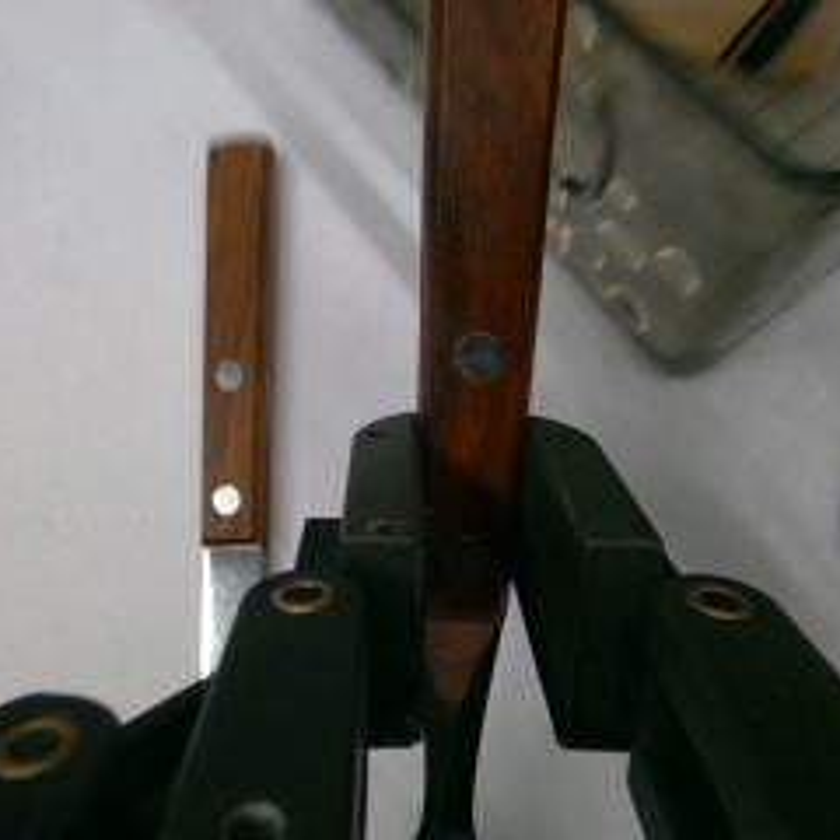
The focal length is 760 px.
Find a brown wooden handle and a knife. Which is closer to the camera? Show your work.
Brown wooden handle: pixel (491, 36), depth ≈ 7.3 cm
Knife: pixel (239, 159), depth ≈ 18.1 cm
Comparison: 7.3 < 18.1
Answer: brown wooden handle
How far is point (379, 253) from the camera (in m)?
0.181
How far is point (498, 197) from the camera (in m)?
0.078
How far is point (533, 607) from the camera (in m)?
0.085
